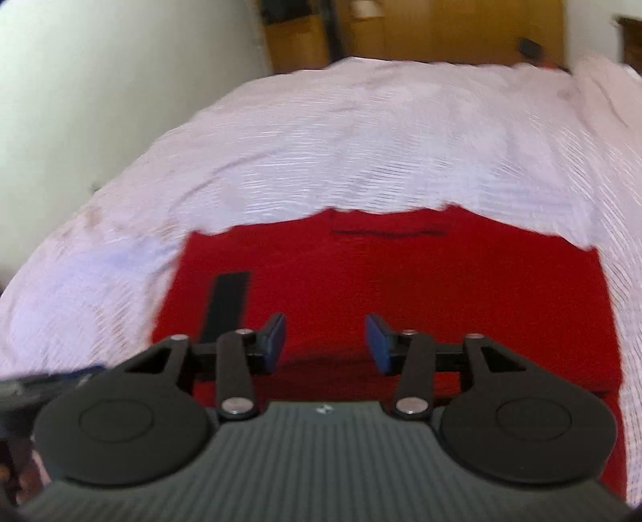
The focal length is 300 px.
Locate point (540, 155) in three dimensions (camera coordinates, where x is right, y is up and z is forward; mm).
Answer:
(337, 139, 360)

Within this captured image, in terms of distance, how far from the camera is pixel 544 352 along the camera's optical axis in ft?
0.543

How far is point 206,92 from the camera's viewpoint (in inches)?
81.14

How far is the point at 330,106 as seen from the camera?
68.7cm

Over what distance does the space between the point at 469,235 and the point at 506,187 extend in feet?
0.365

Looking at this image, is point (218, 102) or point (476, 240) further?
point (218, 102)

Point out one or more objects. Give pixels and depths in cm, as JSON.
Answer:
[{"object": "black strap", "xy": [225, 304], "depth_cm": 26.7}, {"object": "garment", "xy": [441, 281], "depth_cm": 24.4}, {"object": "white wall", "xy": [100, 80], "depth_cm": 116.3}]

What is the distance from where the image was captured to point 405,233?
0.988ft

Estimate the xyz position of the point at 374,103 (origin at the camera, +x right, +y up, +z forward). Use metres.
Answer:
(0.122, 0.338, 0.656)

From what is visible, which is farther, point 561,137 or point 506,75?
point 506,75

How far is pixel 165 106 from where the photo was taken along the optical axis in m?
1.704

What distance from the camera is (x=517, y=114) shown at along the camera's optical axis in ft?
1.605

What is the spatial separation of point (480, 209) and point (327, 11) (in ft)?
9.207

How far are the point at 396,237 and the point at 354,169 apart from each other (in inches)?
6.31

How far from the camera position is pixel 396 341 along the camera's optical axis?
100mm

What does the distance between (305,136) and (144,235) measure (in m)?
0.355

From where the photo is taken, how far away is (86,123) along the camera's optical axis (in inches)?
45.83

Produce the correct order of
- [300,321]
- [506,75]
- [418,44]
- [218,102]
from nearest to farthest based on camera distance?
1. [300,321]
2. [506,75]
3. [218,102]
4. [418,44]
